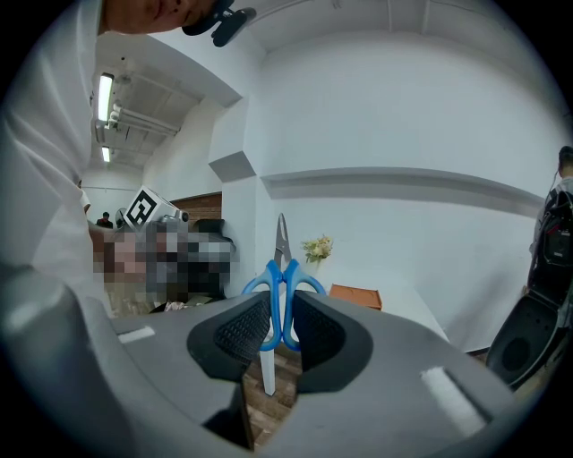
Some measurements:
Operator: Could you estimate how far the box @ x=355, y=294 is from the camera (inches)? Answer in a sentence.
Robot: The box @ x=355, y=294 sits 23 in from the camera.
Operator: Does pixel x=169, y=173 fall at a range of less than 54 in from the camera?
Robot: nope
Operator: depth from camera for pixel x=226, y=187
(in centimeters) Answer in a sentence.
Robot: Pixel x=226, y=187 lies at roughly 110 cm from the camera.
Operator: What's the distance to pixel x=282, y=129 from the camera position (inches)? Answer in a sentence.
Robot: The depth of pixel x=282, y=129 is 34 in.
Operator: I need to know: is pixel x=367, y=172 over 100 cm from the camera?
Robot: nope
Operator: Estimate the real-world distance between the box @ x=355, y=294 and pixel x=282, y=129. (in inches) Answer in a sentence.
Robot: A straight line from the box @ x=355, y=294 to pixel x=282, y=129 would be 45 in long.
